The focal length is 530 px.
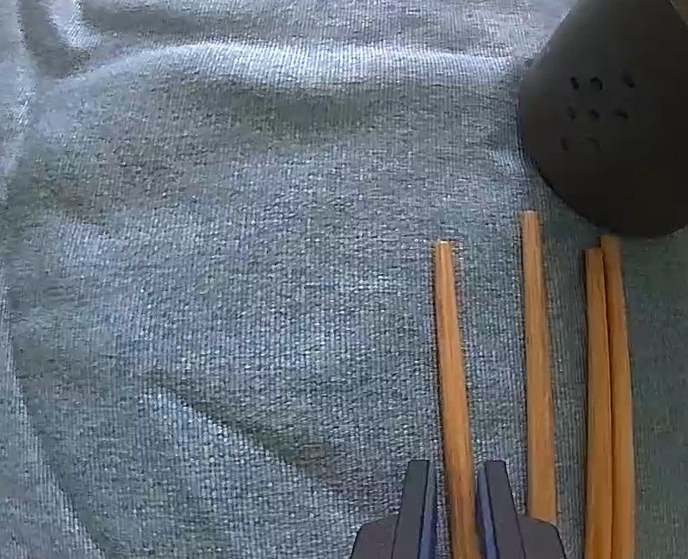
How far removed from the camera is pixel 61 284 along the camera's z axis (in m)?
0.131

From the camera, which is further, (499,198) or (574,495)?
(499,198)

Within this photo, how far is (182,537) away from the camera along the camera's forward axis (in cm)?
11.4

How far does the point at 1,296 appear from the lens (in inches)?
5.07

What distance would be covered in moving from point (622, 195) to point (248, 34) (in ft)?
0.414

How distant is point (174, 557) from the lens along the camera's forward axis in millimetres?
112

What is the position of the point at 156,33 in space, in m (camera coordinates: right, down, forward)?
(-0.067, -0.083, 0.159)

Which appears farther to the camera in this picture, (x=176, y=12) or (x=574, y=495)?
(x=176, y=12)

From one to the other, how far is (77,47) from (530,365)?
0.180 m

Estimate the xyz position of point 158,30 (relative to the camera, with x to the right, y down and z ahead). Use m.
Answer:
(-0.066, -0.084, 0.159)

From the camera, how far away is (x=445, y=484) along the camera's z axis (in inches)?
4.80

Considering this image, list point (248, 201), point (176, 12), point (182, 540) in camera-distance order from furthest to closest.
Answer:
point (176, 12) → point (248, 201) → point (182, 540)

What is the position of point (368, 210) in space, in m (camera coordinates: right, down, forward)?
(0.006, -0.019, 0.143)

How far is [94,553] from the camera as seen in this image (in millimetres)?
111

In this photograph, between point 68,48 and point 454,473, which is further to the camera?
point 68,48

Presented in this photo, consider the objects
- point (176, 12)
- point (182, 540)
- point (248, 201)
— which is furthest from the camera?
point (176, 12)

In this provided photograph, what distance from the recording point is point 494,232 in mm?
144

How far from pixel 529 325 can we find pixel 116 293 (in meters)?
0.110

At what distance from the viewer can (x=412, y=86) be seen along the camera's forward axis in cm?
15.7

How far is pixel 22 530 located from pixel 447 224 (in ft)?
0.470

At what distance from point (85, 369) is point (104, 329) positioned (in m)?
0.011

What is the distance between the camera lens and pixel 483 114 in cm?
15.6

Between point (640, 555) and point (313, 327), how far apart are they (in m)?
0.112
